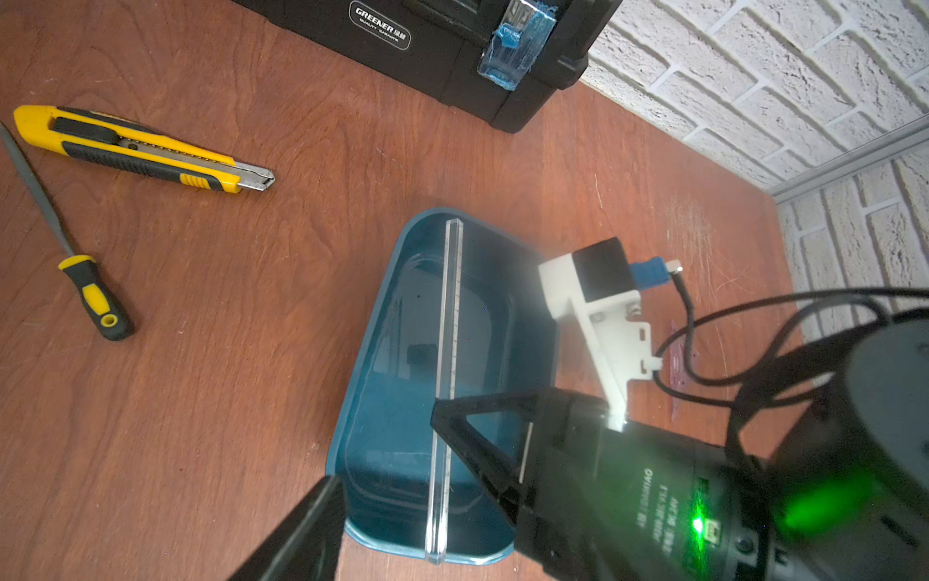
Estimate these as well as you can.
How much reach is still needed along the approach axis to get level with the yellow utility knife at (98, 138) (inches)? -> 8
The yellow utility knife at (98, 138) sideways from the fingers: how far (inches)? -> left: 10
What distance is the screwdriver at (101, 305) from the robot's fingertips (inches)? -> 11
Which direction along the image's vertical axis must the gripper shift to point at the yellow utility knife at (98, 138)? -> up
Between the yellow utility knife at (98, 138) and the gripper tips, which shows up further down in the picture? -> the gripper tips
